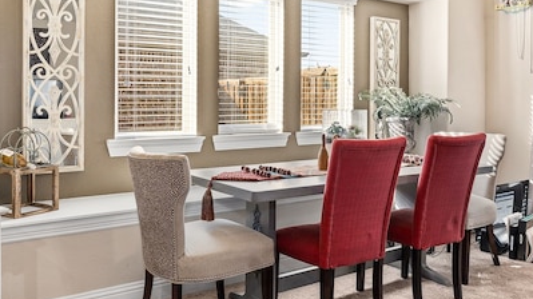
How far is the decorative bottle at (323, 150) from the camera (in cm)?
346.5
